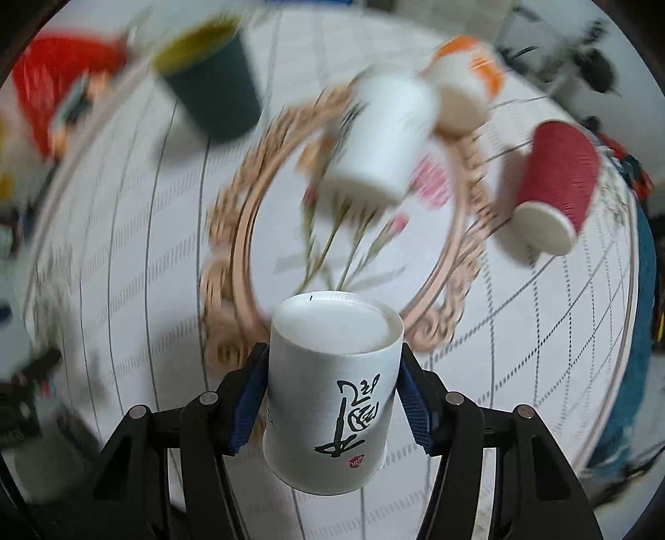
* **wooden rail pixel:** not found
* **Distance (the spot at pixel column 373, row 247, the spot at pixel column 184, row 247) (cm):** 18.3
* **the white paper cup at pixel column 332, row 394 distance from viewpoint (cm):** 8.3
